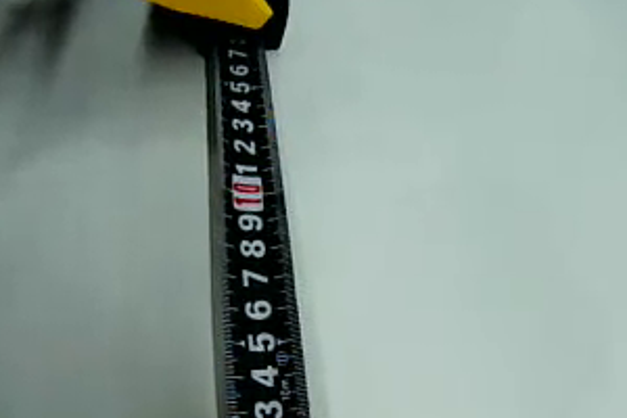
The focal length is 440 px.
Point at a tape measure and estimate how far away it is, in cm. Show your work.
Pixel: (260, 350)
Edges: (213, 285), (292, 276)
Size in pixels = √((292 - 213)² + (285 - 276)²) = 80 px
Physical size ≈ 2.3 cm
Depth = focal length × physical size / size in pixels = 440 × 2.3 / 80 = 12.6 cm
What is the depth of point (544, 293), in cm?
14.5
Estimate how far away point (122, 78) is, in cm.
17.8
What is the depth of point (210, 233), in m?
0.15
